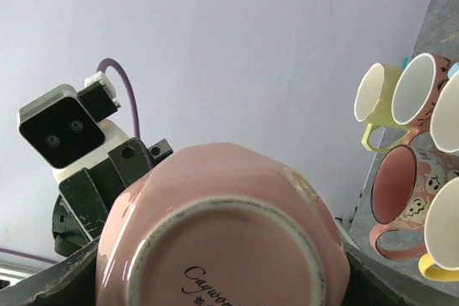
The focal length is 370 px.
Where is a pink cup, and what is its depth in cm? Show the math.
Position in the image: (223, 277)
Edge pixels: (97, 271), (349, 271)
Size in the image = 349 - 97 = 252 px
True size ~ 6.4 cm
Depth = focal length * true size / size in the image = 370 * 6.4 / 252 = 9.4 cm
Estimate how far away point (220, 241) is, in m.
0.09
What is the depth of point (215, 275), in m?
0.09
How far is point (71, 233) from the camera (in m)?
0.31
